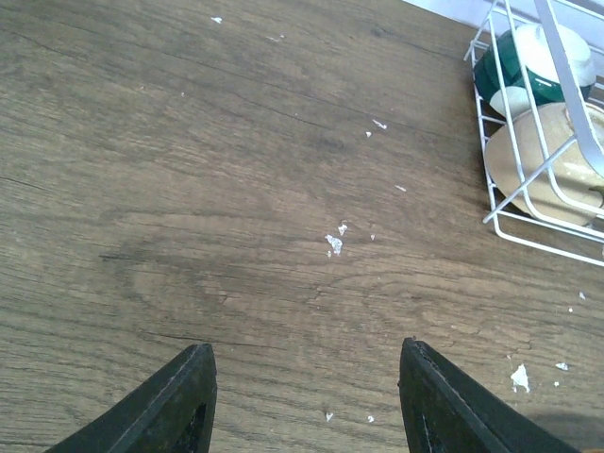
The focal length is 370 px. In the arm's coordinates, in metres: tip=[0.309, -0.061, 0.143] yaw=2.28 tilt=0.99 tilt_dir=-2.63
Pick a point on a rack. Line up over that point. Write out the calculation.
Rack: pixel (581, 241)
Spot straight below the gripper: (241, 407)
Gap right in the picture ~ 0.312 m
Gap up in the picture ~ 0.145 m
Picture right, in the arm's axes = (cos(yaw), sin(yaw)) = (cos(2.28), sin(2.28)) = (-0.651, 0.759)
Picture up, in the arm's axes = (-sin(yaw), cos(yaw)) = (-0.759, -0.651)
Move = gap right * picture right + gap up * picture up = 0.312 * (-0.651, 0.759) + 0.145 * (-0.759, -0.651) = (-0.313, 0.142) m
Goal = tip + move = (0.309, -0.061) + (-0.313, 0.142) = (-0.004, 0.081) m
Length of the move = sqrt((-0.313)**2 + 0.142**2) = 0.344 m
Lined up before the move (within 0.02 m)? 0.344 >= 0.02, so no
